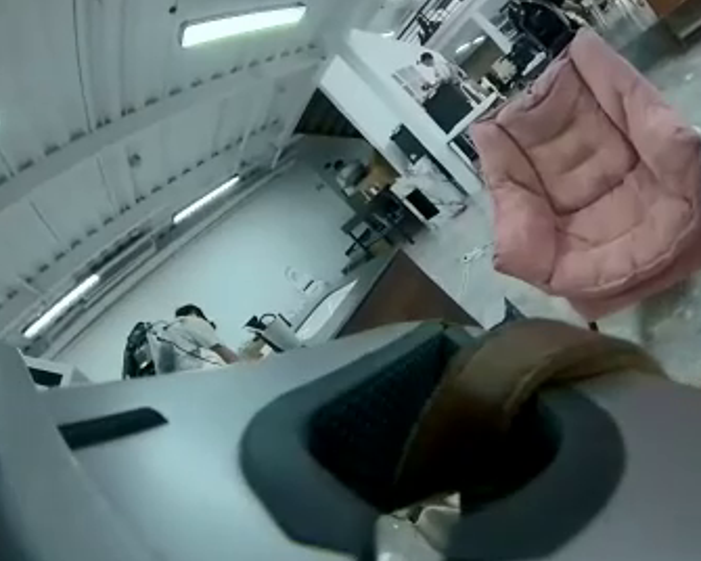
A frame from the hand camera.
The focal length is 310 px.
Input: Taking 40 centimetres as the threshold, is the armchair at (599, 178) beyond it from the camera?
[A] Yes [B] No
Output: [A] Yes
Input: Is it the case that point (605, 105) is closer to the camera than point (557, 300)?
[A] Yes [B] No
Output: [A] Yes
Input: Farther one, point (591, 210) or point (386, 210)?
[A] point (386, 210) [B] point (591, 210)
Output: [A] point (386, 210)
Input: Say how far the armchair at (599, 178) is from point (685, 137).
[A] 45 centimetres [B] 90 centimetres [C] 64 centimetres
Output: [A] 45 centimetres
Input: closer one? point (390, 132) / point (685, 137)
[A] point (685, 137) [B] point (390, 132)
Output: [A] point (685, 137)
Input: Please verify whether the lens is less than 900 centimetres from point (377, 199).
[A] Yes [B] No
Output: [A] Yes
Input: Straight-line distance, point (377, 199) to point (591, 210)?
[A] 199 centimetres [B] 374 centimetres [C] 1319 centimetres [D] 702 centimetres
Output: [B] 374 centimetres
